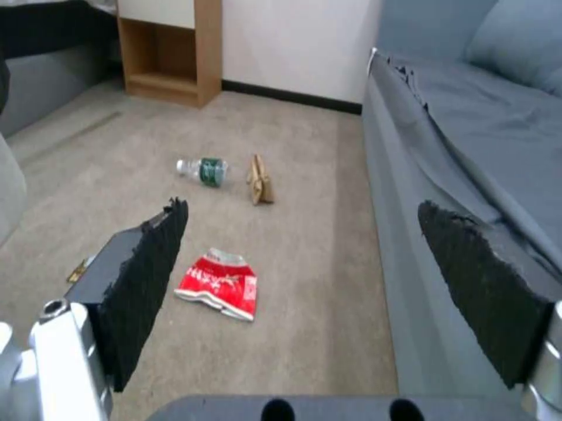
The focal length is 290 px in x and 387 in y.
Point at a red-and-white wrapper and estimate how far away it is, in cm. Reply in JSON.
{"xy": [221, 281], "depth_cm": 59.6}
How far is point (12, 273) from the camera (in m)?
0.579
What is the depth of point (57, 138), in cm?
102.1
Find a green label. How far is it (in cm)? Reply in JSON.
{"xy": [209, 164], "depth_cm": 87.3}
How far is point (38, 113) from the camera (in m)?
1.106
